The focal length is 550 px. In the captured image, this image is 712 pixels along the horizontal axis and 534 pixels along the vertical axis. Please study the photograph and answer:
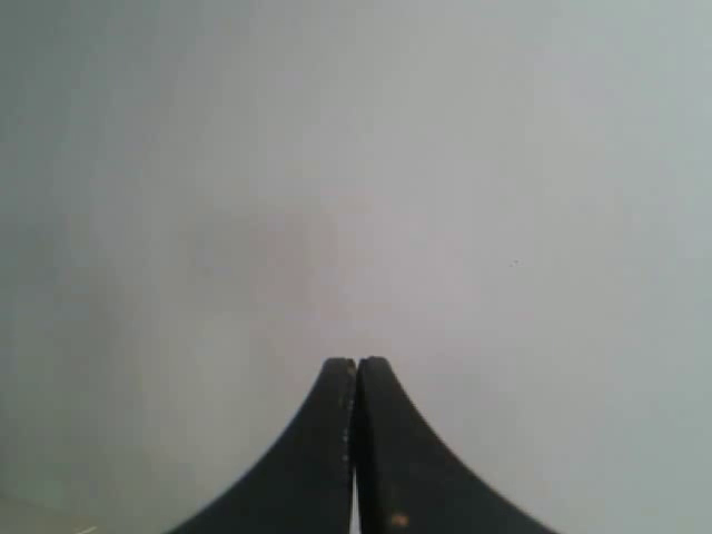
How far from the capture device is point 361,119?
0.794 metres

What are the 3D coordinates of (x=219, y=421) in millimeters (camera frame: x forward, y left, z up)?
(933, 228, -298)

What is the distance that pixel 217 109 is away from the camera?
0.909 meters

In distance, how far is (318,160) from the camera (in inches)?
32.58

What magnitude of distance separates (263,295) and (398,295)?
0.773ft

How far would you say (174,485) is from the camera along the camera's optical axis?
3.231 ft

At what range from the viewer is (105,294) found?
1.052 meters

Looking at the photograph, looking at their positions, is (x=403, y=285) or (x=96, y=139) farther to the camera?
(x=96, y=139)

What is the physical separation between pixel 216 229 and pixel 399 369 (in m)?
0.387

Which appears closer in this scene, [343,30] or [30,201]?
[343,30]

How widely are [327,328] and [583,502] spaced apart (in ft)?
1.314

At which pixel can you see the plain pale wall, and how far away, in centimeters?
(356, 167), 80.0 centimeters

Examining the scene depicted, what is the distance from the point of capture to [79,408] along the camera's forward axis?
109.7cm

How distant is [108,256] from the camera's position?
1.043 meters

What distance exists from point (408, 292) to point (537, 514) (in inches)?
12.68

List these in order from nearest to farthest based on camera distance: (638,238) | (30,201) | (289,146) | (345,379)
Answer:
(345,379) < (638,238) < (289,146) < (30,201)

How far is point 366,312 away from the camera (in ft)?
2.620

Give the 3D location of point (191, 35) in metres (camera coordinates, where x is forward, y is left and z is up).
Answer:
(0.921, 0.271, 0.350)
